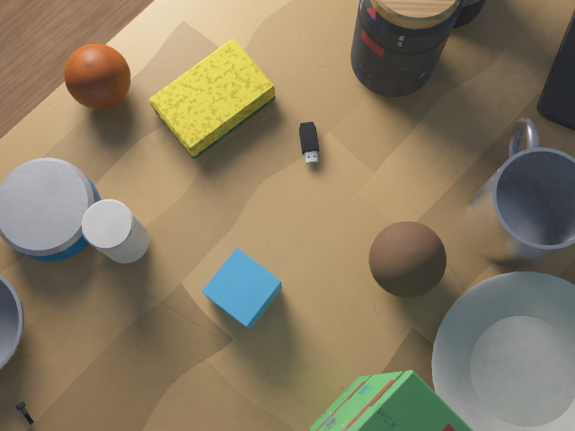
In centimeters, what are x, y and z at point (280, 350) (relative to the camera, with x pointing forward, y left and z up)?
(60.1, 0.6, -11.3)

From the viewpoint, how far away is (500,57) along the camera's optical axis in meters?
0.660

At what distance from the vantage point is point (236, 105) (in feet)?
2.044

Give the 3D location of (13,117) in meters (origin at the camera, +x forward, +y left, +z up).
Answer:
(1.373, 0.526, 0.189)

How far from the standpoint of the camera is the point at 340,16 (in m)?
0.671

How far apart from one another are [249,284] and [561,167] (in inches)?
10.37

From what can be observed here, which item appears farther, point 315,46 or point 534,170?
point 315,46

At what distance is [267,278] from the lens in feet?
1.868

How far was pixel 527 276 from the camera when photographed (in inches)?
23.29

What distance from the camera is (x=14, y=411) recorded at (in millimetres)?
591

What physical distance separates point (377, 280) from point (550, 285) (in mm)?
145

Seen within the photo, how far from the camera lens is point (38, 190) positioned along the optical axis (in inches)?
23.56

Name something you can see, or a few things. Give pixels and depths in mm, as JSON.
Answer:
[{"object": "mug", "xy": [525, 204], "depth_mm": 624}, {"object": "ball", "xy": [407, 259], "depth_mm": 555}]

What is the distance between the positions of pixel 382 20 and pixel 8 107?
1.040 meters

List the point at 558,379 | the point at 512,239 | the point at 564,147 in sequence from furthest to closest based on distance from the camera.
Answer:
the point at 564,147 > the point at 558,379 > the point at 512,239

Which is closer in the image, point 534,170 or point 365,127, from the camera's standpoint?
point 534,170

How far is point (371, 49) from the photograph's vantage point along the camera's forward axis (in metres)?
0.580

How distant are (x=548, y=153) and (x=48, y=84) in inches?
42.82
